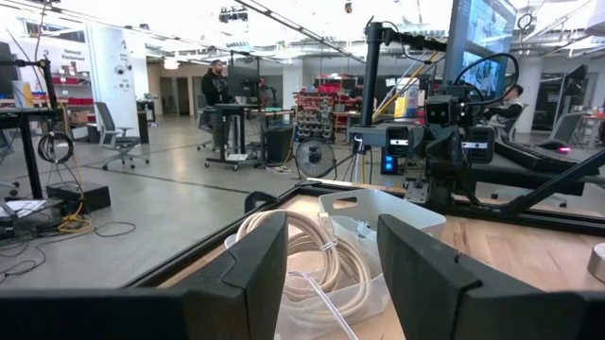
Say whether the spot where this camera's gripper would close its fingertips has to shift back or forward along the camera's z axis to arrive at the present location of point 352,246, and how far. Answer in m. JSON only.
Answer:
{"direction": "forward", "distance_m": 0.296}

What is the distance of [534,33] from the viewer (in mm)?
4187

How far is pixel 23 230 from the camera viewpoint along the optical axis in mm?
2516

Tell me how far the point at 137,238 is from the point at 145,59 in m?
4.015

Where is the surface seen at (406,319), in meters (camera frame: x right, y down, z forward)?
(0.027, 0.040, 0.083)

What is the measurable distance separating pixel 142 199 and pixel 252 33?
3.297 metres

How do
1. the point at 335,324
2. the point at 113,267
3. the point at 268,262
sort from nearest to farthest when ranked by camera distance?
the point at 268,262 → the point at 335,324 → the point at 113,267

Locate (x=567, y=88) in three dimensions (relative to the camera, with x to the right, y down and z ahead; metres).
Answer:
(3.445, -1.107, 3.977)

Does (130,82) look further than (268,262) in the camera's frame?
Yes

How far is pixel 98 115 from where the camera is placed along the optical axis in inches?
175.40

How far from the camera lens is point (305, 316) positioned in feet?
1.080

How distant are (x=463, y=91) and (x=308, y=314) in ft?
1.680

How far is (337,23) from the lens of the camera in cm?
482.4

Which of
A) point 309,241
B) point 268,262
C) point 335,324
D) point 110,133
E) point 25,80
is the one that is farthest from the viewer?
point 110,133

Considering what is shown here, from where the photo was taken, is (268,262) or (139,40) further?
(139,40)

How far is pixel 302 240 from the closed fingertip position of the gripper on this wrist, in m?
0.353

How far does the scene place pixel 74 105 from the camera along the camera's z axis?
185.70 inches

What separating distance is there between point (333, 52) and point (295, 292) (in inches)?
203.01

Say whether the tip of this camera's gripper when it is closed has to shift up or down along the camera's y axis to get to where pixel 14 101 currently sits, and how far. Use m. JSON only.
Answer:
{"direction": "up", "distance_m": 0.574}

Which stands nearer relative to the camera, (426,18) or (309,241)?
(309,241)

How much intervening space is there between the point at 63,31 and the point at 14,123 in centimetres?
292.7

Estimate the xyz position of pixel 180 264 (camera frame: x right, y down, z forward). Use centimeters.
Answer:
(-18.0, 13.3, 43.9)

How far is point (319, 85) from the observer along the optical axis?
15.822 ft

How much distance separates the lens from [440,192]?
27.59 inches

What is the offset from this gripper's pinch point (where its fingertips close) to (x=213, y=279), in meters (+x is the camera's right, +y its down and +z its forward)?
(-0.029, 0.003, -0.048)

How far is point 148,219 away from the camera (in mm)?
2694

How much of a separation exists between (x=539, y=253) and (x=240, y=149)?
4340 mm
